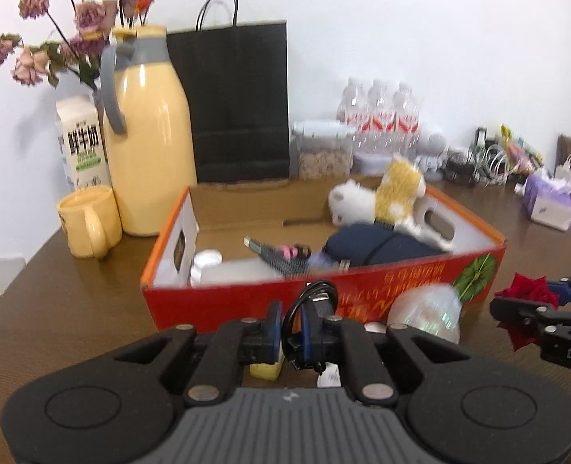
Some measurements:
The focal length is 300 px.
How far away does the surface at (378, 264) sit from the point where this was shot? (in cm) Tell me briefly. 28 cm, roughly.
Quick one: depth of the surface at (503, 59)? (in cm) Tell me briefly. The depth is 60 cm.
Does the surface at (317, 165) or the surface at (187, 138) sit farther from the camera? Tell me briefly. That would be the surface at (317, 165).
